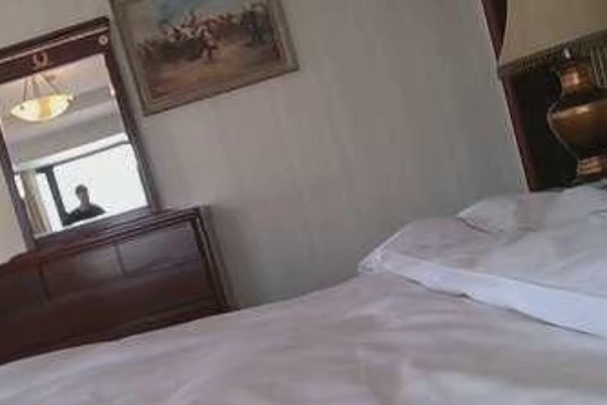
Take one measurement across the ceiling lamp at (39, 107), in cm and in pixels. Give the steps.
Physical span ≈ 21.4 cm
Opposite edges: (33, 122), (52, 83)
Apparent span = √((52 - 33)² + (122 - 83)²) = 43 px
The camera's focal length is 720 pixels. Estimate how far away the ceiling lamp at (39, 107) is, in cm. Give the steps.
Distance from the camera = focal length × physical span / apparent span = 720 × 21.4 / 43 = 358.3 cm
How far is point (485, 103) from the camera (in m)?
3.466
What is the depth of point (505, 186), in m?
3.496
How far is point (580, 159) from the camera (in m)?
2.246
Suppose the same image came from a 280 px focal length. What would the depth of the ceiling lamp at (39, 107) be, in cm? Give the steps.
Distance from the camera = focal length × physical span / apparent span = 280 × 21.4 / 43 = 139.3 cm
